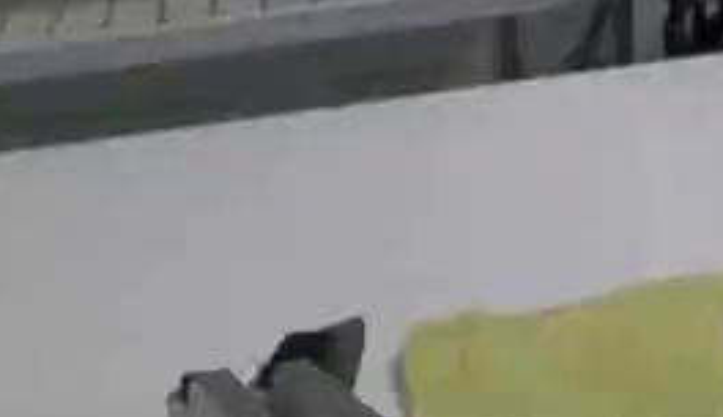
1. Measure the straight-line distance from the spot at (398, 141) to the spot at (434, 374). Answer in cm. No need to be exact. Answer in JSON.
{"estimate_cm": 21}
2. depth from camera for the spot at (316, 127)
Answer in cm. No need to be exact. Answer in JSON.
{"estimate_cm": 56}
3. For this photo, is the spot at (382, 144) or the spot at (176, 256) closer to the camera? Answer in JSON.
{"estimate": "spot at (176, 256)"}
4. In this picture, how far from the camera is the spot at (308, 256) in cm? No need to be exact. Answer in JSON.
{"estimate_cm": 44}
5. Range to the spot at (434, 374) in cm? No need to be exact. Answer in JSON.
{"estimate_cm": 35}
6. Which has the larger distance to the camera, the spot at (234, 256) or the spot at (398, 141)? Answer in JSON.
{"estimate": "spot at (398, 141)"}
